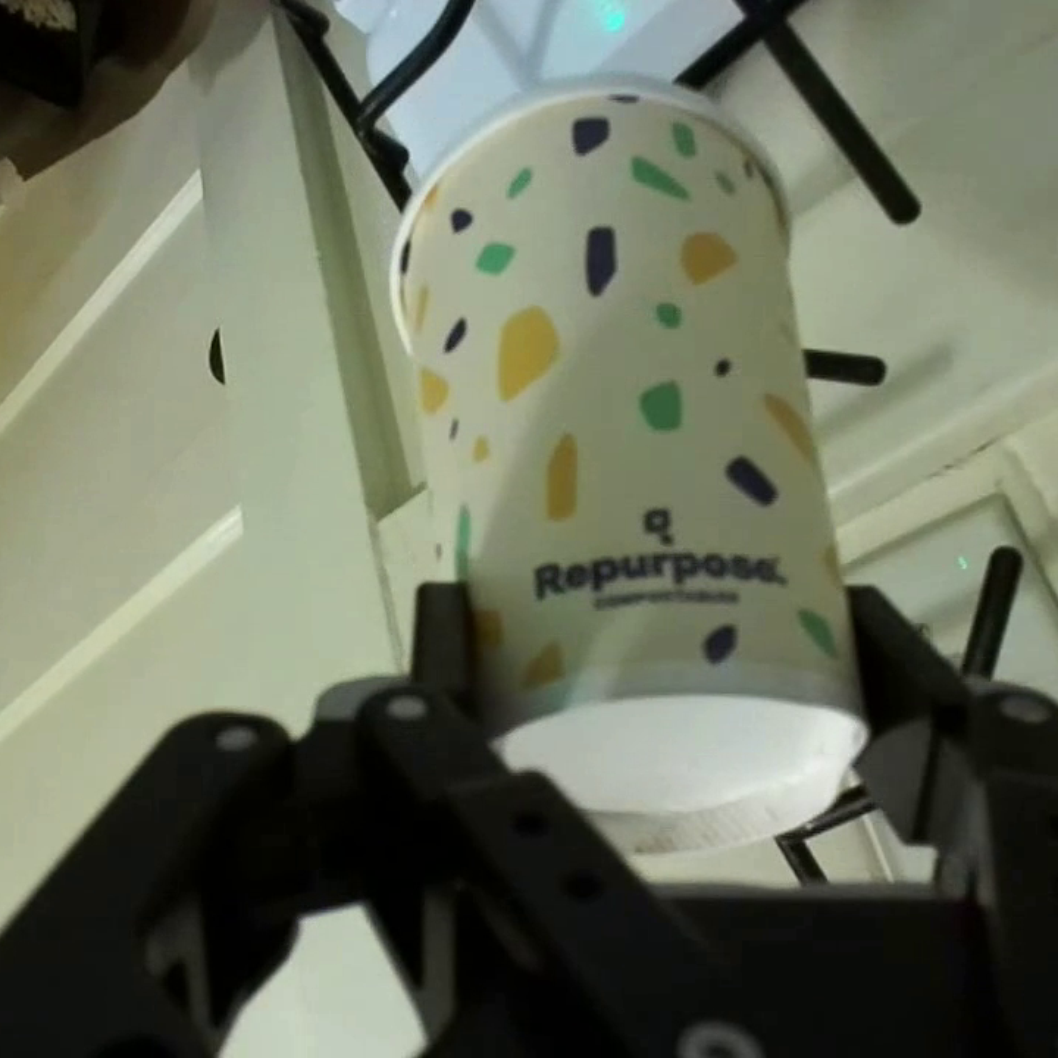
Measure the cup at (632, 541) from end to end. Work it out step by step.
Actual size ≈ 12.7 cm
Edges: (563, 86), (680, 850)
Size in the image = √((680 - 563)² + (850 - 86)²) = 773 px
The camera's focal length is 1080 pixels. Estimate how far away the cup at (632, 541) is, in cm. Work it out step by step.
Distance = focal length × actual size / size in the image = 1080 × 12.7 / 773 = 17.7 cm
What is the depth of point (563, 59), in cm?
39.3
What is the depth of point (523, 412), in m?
0.16
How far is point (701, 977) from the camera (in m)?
0.07
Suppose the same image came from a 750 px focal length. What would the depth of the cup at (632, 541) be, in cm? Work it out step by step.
Distance = focal length × actual size / size in the image = 750 × 12.7 / 773 = 12.3 cm
